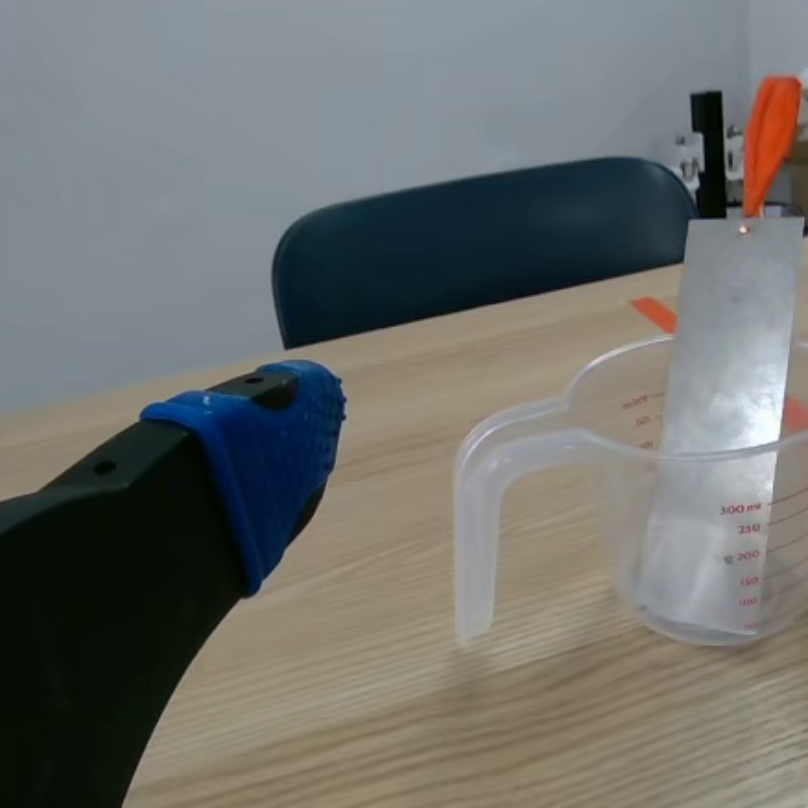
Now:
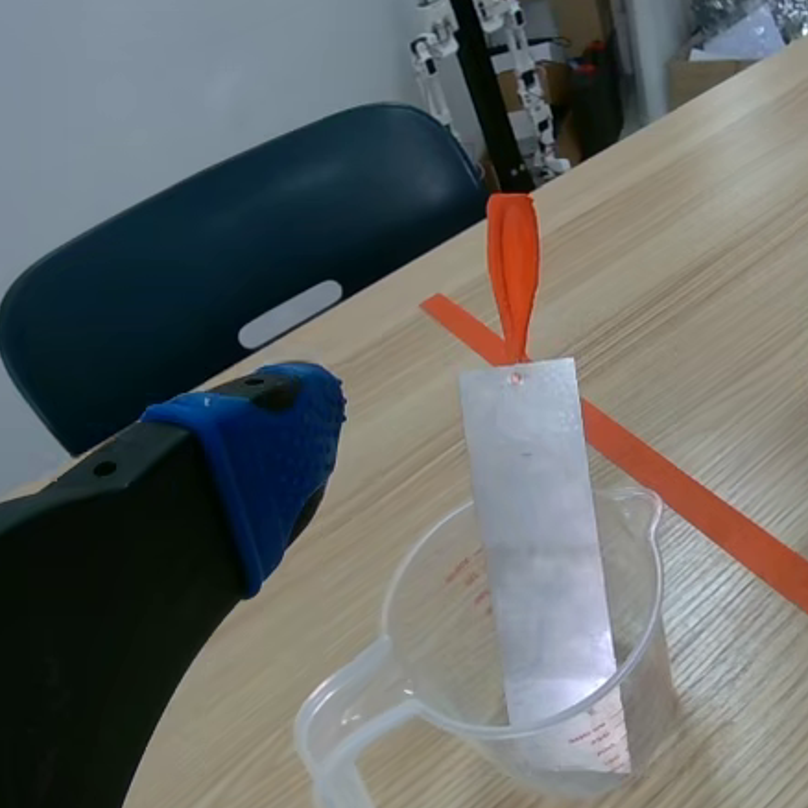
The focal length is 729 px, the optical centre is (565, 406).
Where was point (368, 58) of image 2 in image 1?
hidden
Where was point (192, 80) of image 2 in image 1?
[474, 151]
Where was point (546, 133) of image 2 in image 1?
hidden
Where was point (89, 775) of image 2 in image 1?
on the gripper
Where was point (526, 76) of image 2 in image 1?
hidden
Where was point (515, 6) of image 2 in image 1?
hidden
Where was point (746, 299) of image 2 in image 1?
out of view
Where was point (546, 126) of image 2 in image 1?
hidden
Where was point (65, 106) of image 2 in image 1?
[374, 142]
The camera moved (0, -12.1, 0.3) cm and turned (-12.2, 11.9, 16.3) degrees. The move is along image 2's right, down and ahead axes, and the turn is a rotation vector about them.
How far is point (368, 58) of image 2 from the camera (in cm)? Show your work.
Match in image 1: hidden, so can't triangulate
Depth ≈ 160.4 cm
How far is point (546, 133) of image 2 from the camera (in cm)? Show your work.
Match in image 1: hidden, so can't triangulate
Depth ≈ 205.3 cm
